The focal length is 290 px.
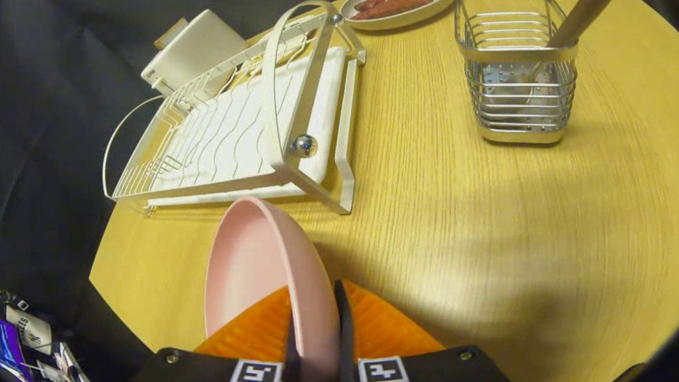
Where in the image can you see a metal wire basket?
(519, 72)

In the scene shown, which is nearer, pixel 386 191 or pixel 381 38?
pixel 386 191

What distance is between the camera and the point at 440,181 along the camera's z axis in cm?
20.8

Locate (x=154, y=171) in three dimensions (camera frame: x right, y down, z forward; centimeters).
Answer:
(-34.4, -3.7, 46.0)

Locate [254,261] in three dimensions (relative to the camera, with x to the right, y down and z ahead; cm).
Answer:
(-6.5, 6.4, 21.2)

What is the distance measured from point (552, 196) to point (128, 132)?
3.634ft

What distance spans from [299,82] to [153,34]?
71.1cm

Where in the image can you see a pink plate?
(265,274)

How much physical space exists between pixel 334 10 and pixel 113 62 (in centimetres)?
94.1

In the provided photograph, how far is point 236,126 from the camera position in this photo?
37.4cm

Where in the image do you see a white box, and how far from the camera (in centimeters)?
(190, 54), 42.8 centimeters

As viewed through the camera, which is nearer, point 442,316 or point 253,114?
point 442,316

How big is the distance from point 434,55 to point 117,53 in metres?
1.07

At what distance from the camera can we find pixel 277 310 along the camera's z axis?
0.358ft

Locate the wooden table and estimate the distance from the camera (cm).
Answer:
(499, 221), 17.2 cm

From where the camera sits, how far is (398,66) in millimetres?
290

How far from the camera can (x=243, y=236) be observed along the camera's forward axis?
219mm

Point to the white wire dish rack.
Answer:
[243, 125]

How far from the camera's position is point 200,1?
0.53 meters

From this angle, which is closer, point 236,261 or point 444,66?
point 236,261

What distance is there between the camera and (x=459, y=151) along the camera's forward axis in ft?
0.69

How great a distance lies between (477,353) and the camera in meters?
0.07
